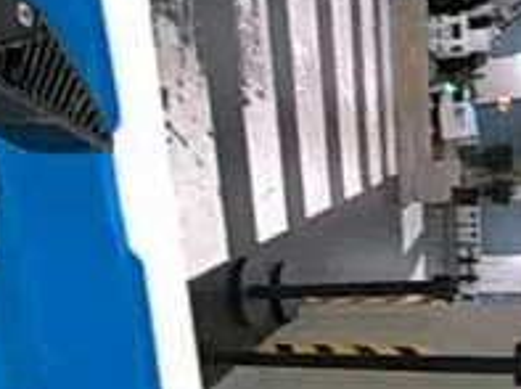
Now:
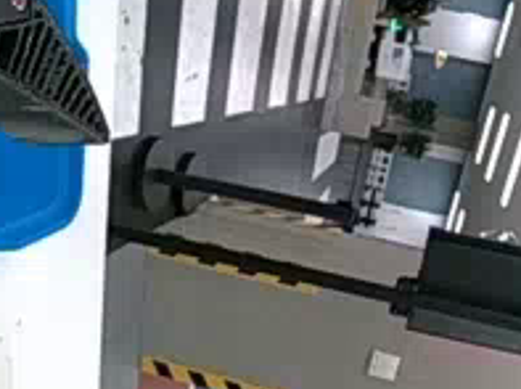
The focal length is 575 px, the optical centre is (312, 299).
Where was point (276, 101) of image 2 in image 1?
[352, 191]
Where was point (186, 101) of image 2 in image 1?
[267, 216]
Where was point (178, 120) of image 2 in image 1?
[263, 235]
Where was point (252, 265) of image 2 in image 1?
[361, 362]
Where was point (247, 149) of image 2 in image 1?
[334, 243]
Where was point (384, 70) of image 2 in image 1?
[450, 131]
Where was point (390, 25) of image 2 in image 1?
[444, 88]
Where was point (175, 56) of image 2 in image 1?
[249, 180]
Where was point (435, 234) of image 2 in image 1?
out of view
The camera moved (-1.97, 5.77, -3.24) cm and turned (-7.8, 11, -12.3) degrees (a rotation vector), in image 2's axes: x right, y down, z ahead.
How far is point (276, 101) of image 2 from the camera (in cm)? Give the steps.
Same point in image 1: (352, 191)
Lens distortion: small
Corrected for the turn = (352, 191) rotated by (7.8, -11, 12.3) degrees = (273, 107)
Shift in y = 107 − 101 = 6 px, too small to triangulate
Depth ≈ 427.1 cm
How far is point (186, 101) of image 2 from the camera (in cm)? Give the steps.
Same point in image 1: (267, 216)
Lens distortion: small
Corrected for the turn = (267, 216) rotated by (7.8, -11, 12.3) degrees = (179, 110)
Shift in y = 110 − 101 = 9 px, too small to triangulate
Depth ≈ 266.3 cm
